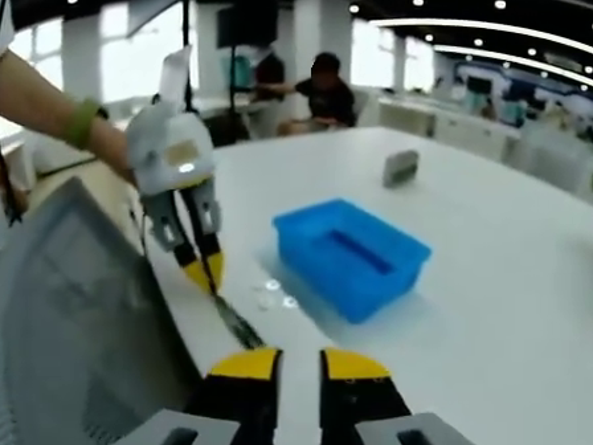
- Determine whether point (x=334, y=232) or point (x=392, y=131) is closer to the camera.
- Point (x=334, y=232).
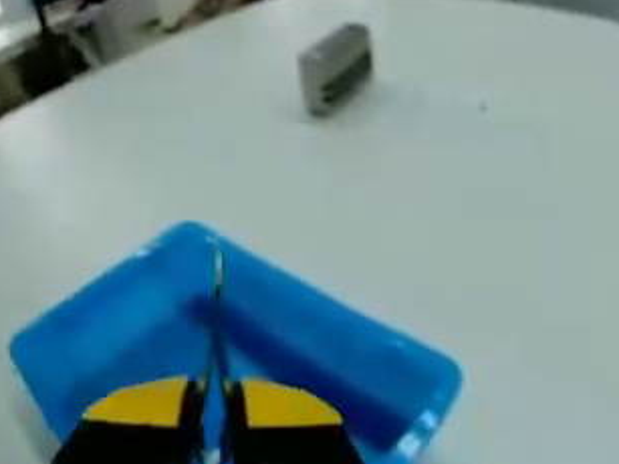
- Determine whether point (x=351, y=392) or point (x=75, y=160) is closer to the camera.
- Point (x=351, y=392).
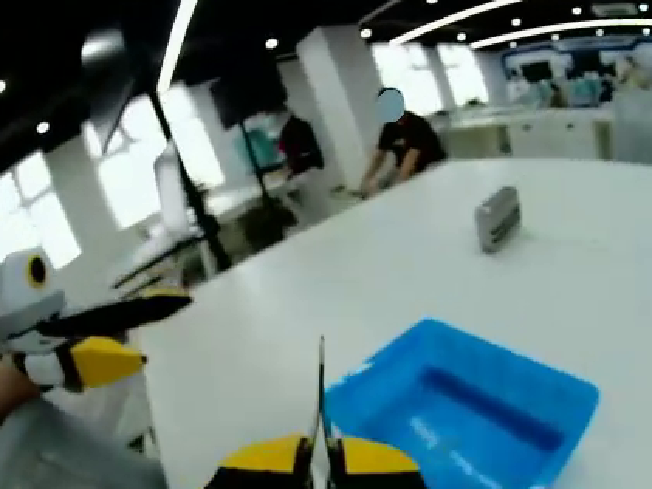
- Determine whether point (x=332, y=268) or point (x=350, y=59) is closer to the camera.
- Point (x=332, y=268).
